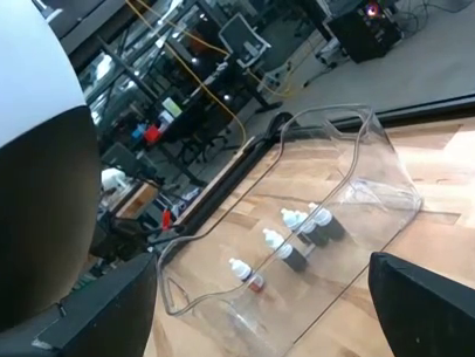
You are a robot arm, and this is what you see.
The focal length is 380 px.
What distance along the pointing axis separates the jaws from the tray at (x=377, y=152)?
(1) 69.0 cm
(2) 33.1 cm
(2)
Please report the left/right offset of the tray at (x=377, y=152) from the gripper.
(1) left by 14.8 cm
(2) right by 14.8 cm
(2)
